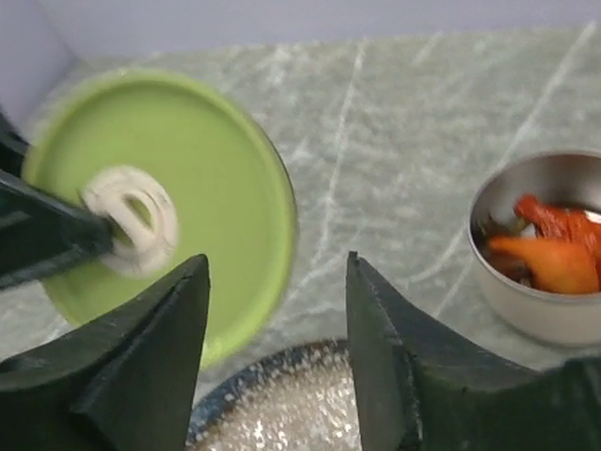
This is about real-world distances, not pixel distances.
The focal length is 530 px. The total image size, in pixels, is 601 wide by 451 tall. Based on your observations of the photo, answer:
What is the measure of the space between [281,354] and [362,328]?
29.0 cm

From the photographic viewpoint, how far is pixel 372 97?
560 mm

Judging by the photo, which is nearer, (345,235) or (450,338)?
(450,338)

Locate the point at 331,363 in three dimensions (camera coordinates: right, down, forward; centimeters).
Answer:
(2.2, 9.6, 37.4)

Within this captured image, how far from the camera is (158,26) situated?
774 millimetres

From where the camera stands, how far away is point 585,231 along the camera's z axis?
0.311 metres

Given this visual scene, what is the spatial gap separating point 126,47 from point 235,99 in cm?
31.1

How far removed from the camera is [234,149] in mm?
187

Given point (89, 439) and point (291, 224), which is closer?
point (89, 439)

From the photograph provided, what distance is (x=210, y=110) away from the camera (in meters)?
0.187

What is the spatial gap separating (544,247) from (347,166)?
237 mm

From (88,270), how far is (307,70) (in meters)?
0.478

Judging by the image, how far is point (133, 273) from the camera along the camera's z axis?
0.687ft

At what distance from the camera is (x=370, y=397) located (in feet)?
0.315

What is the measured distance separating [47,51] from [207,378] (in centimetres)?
71.6

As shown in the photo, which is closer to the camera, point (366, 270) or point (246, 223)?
point (366, 270)

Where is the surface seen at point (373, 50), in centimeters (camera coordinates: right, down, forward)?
(8.5, -20.4, 61.2)

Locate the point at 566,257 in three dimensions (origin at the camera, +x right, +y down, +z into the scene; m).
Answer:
(0.145, 0.017, 0.291)

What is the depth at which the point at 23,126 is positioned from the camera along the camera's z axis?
0.821 metres

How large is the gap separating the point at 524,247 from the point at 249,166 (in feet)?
0.655

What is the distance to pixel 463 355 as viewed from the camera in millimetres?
80

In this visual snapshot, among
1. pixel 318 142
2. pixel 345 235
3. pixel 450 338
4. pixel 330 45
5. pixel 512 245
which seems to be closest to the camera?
pixel 450 338

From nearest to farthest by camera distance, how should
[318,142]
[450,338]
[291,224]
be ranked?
[450,338] < [291,224] < [318,142]
